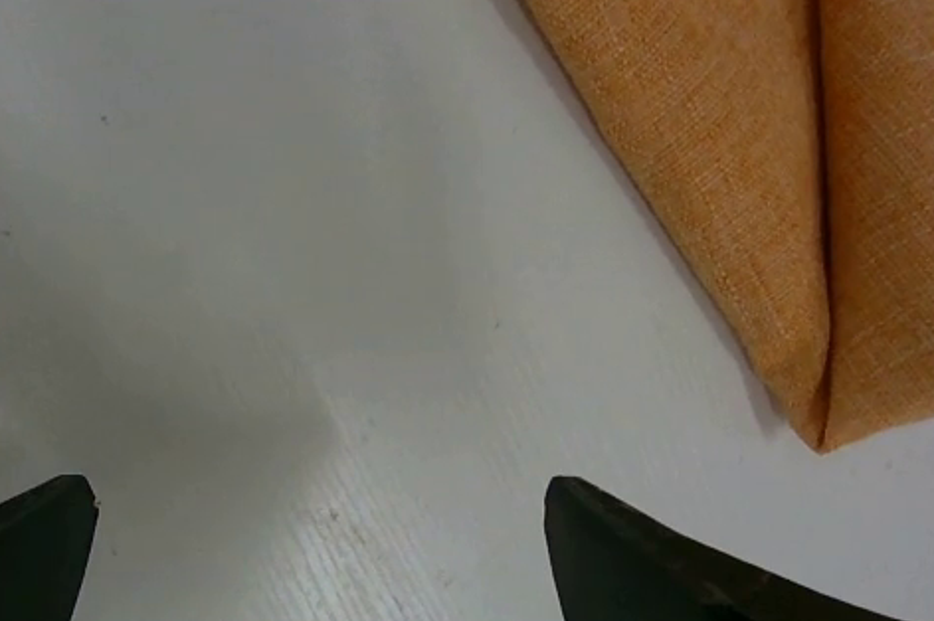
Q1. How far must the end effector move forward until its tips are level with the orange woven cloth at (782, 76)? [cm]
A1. Along the gripper's pointing direction, the orange woven cloth at (782, 76) lies ahead of the fingertips by 15.1cm.

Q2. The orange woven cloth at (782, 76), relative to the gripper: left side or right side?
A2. Horizontally, the orange woven cloth at (782, 76) is offset from the gripper to the right.

